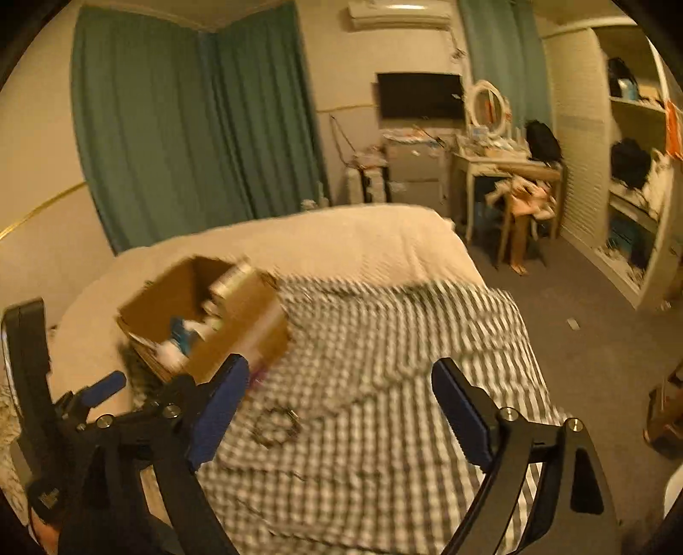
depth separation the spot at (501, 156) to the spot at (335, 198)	0.7 metres.
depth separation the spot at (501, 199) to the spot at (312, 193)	0.9 metres.
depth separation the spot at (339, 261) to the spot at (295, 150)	1.5 metres.
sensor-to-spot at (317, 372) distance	0.4 metres.
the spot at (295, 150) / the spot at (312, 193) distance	0.4 metres.
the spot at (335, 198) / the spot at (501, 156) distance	1.5 metres.
